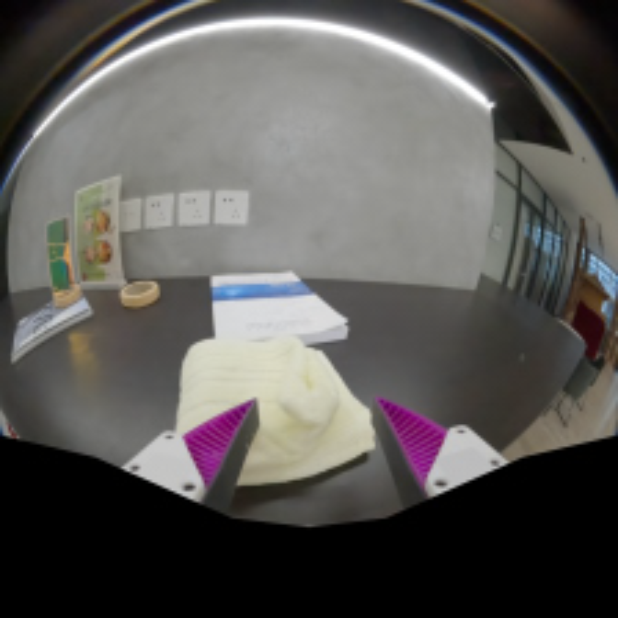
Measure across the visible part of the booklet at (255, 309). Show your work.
True size: about 22.1 cm
Edge pixels: (213, 309), (332, 309)
Apparent size = 332 - 213 = 119 px
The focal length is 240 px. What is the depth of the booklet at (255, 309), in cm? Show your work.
Distance = focal length * true size / apparent size = 240 * 22.1 / 119 = 44.6 cm
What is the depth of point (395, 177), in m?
0.60
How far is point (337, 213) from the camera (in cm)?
62.1
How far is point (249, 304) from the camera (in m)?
0.44
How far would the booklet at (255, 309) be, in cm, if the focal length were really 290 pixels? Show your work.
Distance = focal length * true size / apparent size = 290 * 22.1 / 119 = 53.9 cm
